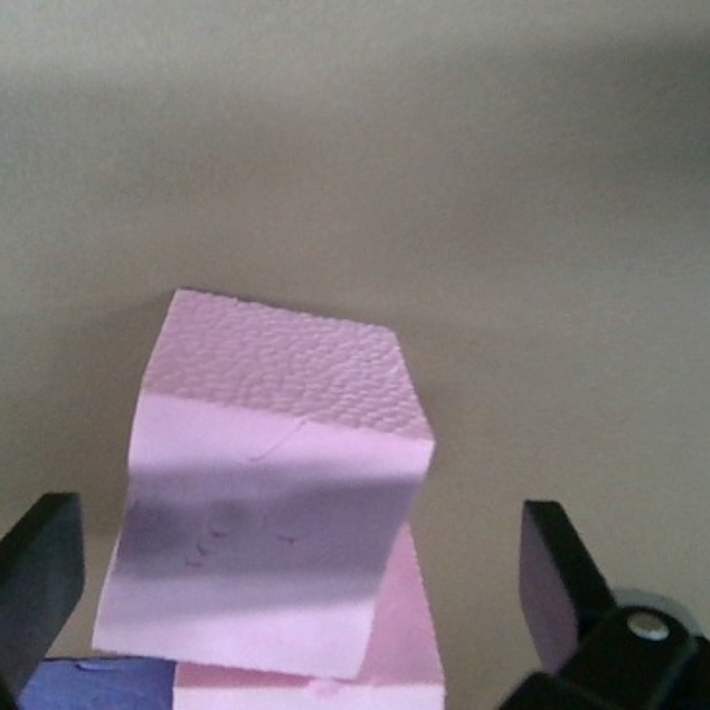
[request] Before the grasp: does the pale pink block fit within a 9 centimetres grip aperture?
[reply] yep
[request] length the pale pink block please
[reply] approximately 8.0 centimetres
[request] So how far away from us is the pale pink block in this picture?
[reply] approximately 14.5 centimetres
